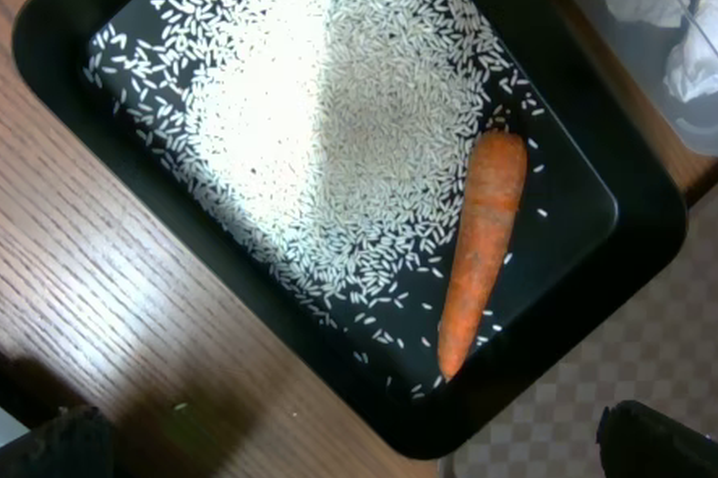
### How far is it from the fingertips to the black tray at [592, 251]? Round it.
About 24 cm.

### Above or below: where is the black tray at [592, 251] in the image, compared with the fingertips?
Above.

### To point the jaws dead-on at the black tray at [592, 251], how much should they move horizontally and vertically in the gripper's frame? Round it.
Right 13 cm and down 6 cm.

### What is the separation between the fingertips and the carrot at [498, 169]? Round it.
About 18 cm.

